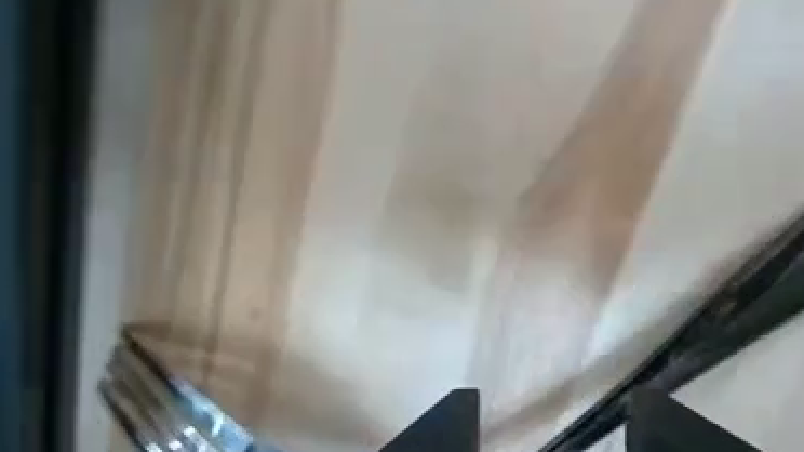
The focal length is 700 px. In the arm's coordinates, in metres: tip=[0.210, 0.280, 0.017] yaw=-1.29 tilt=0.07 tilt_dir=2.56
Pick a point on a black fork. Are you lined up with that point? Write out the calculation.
Black fork: pixel (712, 327)
Going straight down, the gripper lands at: (560, 353)
Error right in the picture ≈ 0.027 m
Error up in the picture ≈ 0.007 m
Picture right, in the arm's axes = (cos(yaw), sin(yaw)) = (cos(-1.29), sin(-1.29)) = (0.277, -0.961)
Picture up, in the arm's axes = (-sin(yaw), cos(yaw)) = (0.961, 0.277)
Move = error right · picture right + error up · picture up = 0.027 · (0.277, -0.961) + 0.007 · (0.961, 0.277) = (0.014, -0.024) m
New position = tip + move = (0.210, 0.280) + (0.014, -0.024) = (0.224, 0.256) m
Length of the move = √(0.014² + (-0.024)²) = 0.028 m
Lined up (within 0.02 m)? 0.028 ≥ 0.02, so no
